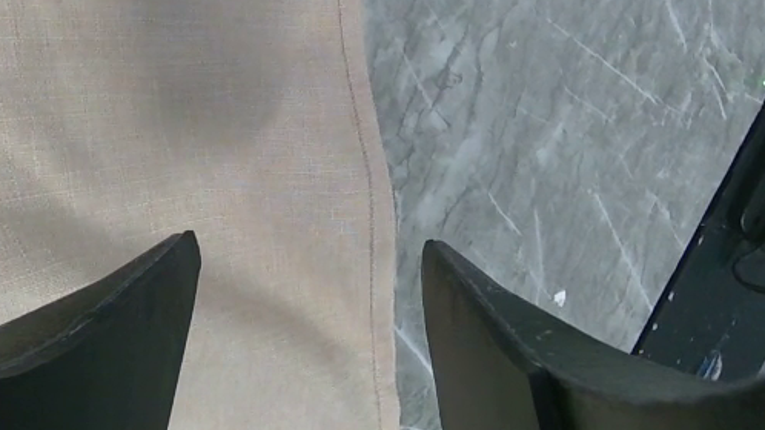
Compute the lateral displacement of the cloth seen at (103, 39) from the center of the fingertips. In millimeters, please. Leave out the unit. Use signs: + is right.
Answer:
-75
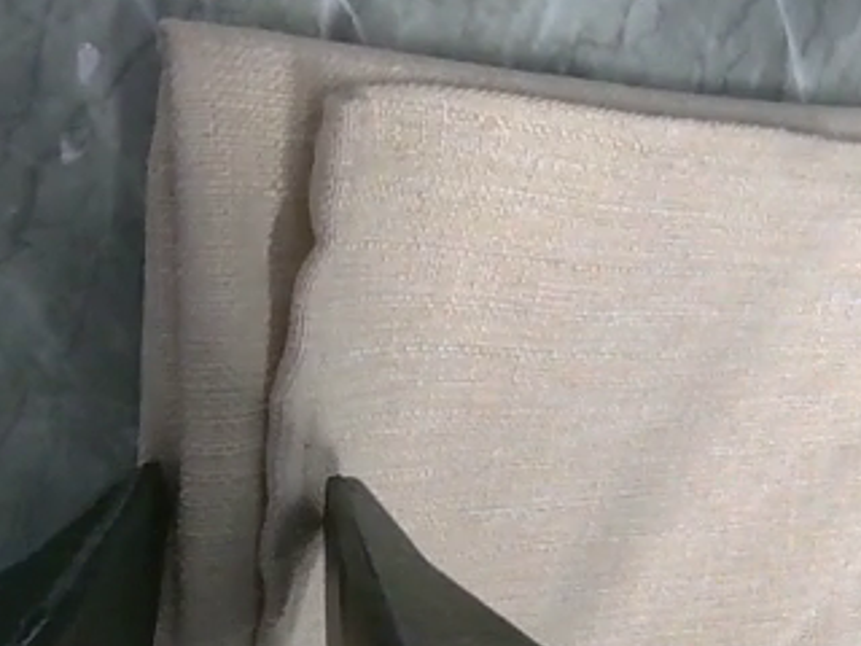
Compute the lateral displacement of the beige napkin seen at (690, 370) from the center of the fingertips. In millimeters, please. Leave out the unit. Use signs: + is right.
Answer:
+79
